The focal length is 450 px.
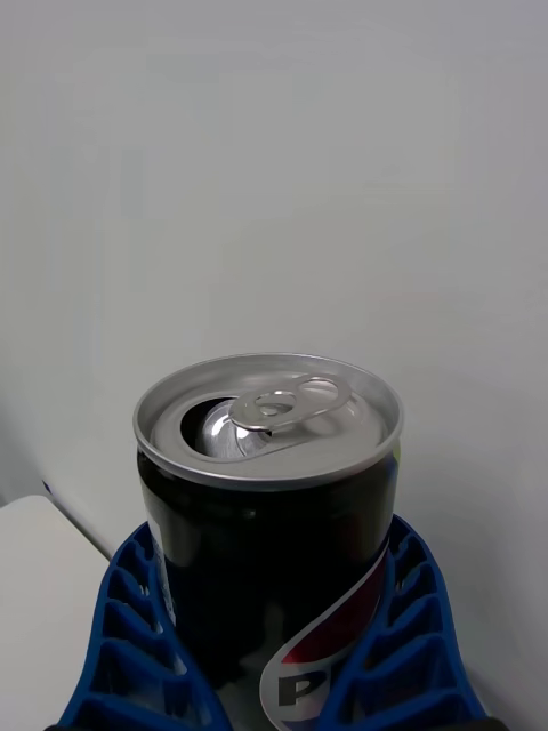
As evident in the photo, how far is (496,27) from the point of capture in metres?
0.116

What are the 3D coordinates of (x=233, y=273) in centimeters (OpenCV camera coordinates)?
(-1.8, -4.7, 22.1)

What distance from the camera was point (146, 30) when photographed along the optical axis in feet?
0.667

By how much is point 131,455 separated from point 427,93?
361mm

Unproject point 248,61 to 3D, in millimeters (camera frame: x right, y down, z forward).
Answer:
(-8, -119, 171)

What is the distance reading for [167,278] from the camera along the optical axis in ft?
0.862

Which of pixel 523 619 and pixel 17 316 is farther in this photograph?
pixel 17 316

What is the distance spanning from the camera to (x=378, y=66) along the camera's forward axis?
0.140 metres

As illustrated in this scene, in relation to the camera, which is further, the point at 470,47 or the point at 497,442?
the point at 497,442

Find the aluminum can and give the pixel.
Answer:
[268,538]

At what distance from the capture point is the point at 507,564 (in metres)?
0.171

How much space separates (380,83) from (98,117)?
18.2 cm

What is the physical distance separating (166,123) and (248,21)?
0.067m

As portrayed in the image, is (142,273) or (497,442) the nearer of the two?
(497,442)

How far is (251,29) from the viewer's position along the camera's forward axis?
0.544 feet

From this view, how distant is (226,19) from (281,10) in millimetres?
29

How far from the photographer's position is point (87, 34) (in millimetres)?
234

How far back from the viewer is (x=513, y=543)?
0.166 metres
